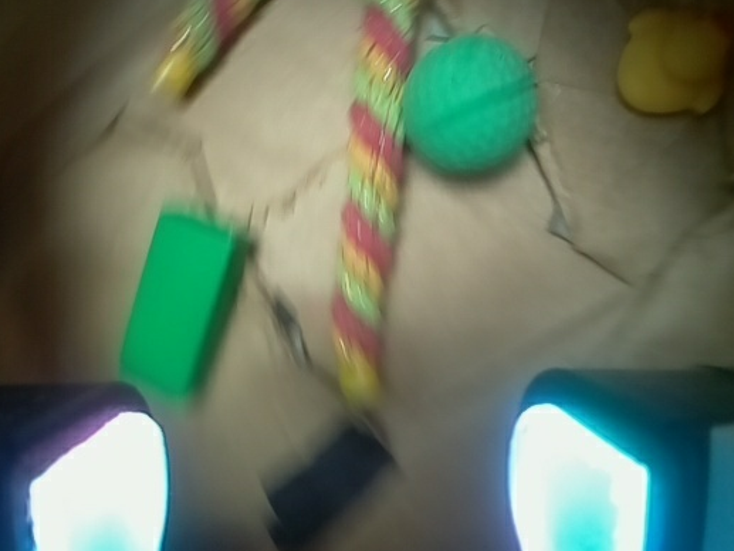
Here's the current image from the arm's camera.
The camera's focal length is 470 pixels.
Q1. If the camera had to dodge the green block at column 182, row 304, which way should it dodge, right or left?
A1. Right

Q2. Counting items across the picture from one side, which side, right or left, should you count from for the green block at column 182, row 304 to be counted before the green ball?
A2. Left

